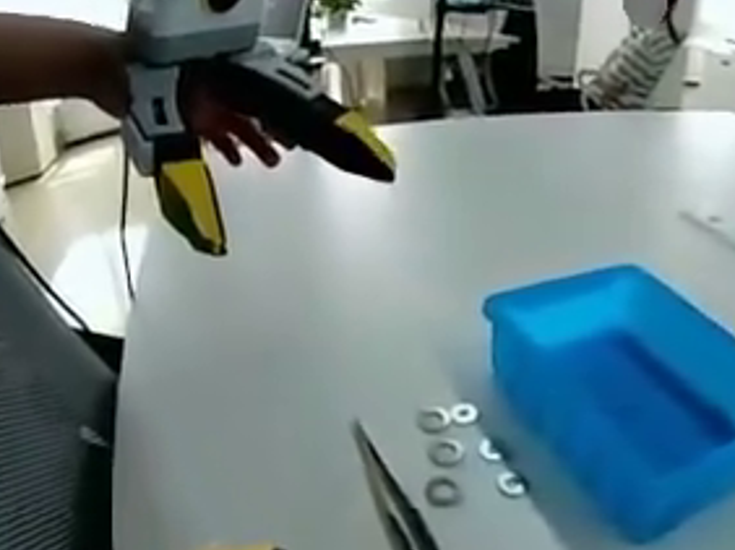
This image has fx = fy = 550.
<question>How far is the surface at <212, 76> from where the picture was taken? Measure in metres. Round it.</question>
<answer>Roughly 0.31 m from the viewpoint.</answer>
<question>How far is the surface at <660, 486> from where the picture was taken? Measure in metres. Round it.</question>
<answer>Roughly 0.19 m from the viewpoint.</answer>
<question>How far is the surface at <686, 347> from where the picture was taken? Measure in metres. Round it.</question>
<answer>Roughly 0.30 m from the viewpoint.</answer>
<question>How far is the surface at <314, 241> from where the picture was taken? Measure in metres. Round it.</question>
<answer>Roughly 0.53 m from the viewpoint.</answer>
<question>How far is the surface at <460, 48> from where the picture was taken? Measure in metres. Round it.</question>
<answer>Roughly 2.28 m from the viewpoint.</answer>
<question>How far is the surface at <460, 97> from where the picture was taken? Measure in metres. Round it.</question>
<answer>Roughly 2.50 m from the viewpoint.</answer>
